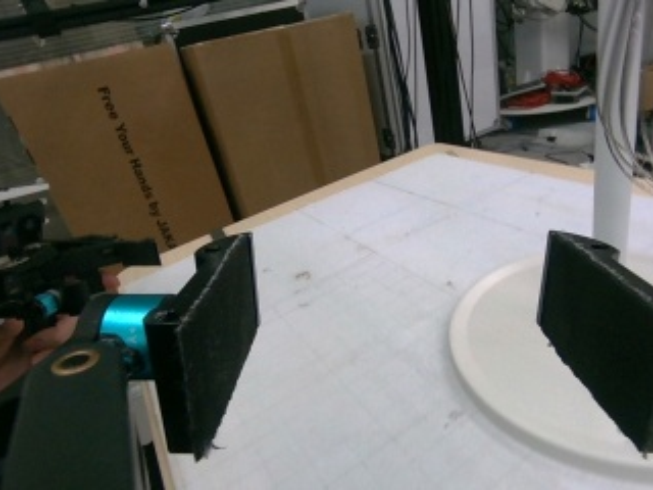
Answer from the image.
Is the spot at pixel column 347, row 256 more remote from the camera than the spot at pixel column 145, row 197?
(1) Yes (2) No
=> 2
Am I right that the spot at pixel column 498, row 444 is closer to the camera than the spot at pixel column 319, row 325, or not?
(1) No (2) Yes
=> 2
I want to know how far the spot at pixel column 547, row 468 is from the camera.
(1) 226 millimetres (2) 474 millimetres (3) 327 millimetres
=> 1
If you stretched a string from the spot at pixel column 498, row 444 straight to the spot at pixel column 347, row 256, how long would it be?
(1) 272 millimetres (2) 182 millimetres
=> 1
Of the spot at pixel column 368, row 237 and the spot at pixel column 525, row 317, which has the smaller depth?
(1) the spot at pixel column 525, row 317 (2) the spot at pixel column 368, row 237
=> 1
Estimate, in the real 3D scene, the distance from the spot at pixel column 525, row 317 to the spot at pixel column 368, row 237.
(1) 232 millimetres (2) 453 millimetres
=> 1
